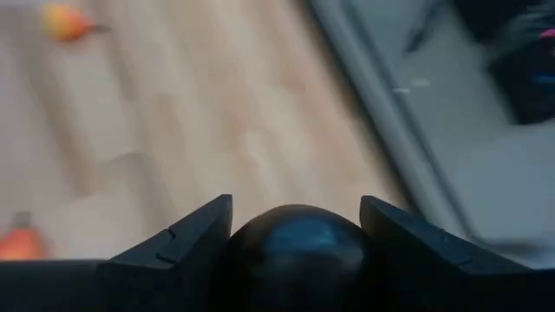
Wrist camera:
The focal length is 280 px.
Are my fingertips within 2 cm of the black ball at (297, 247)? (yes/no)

no

